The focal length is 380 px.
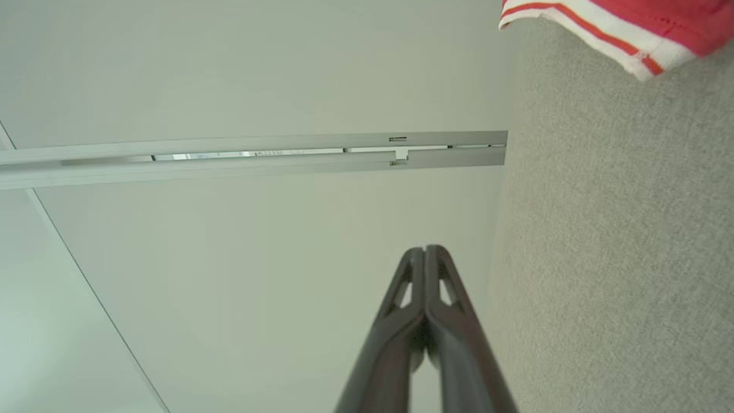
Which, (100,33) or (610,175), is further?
(100,33)

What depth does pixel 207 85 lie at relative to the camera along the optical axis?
28.74 inches

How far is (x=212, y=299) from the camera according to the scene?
0.941m

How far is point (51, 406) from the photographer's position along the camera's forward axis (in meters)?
1.153

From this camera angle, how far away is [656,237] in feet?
0.536

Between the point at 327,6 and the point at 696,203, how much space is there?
0.648 metres

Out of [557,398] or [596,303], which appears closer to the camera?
[596,303]

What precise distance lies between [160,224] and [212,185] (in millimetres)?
155

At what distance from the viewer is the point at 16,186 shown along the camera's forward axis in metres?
0.805

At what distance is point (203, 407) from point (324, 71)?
103.0 cm

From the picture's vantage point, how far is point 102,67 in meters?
0.723

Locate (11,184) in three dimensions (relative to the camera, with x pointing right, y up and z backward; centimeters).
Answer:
(-69.4, 4.2, -80.2)

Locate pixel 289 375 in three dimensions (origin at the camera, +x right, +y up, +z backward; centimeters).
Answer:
(-21.5, -47.6, -107.1)

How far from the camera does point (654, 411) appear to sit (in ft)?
0.537

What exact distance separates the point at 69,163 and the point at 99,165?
61mm

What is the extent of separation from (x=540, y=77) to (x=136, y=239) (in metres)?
0.864

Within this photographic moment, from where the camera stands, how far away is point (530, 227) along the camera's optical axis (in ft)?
1.053

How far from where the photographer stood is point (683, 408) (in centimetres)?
14.6

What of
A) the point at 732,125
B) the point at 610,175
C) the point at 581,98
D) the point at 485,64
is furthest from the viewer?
the point at 485,64

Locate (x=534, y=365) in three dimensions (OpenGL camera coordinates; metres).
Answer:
(0.149, -0.142, -0.314)

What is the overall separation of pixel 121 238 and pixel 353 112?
1.868 feet

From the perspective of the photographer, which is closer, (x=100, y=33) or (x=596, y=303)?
(x=596, y=303)

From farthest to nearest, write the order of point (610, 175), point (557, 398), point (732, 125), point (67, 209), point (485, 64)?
point (67, 209) > point (485, 64) > point (557, 398) > point (610, 175) > point (732, 125)
